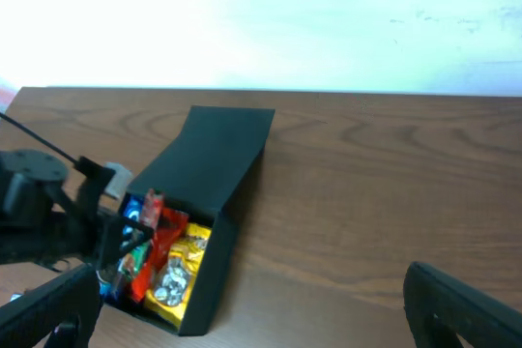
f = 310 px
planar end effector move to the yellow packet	12.4 centimetres left; 30.0 centimetres down.
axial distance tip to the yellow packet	28.4 centimetres.
